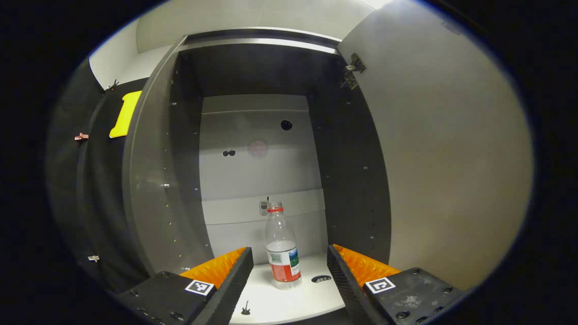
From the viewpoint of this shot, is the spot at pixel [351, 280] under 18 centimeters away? yes
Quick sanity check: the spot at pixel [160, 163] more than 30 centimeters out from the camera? no
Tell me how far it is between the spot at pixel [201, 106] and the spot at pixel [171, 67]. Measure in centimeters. 28.7 centimeters
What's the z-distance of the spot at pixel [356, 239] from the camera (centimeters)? 32.7 centimeters
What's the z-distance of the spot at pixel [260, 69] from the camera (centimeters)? 36.3 centimeters
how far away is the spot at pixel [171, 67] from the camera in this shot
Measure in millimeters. 186 millimeters
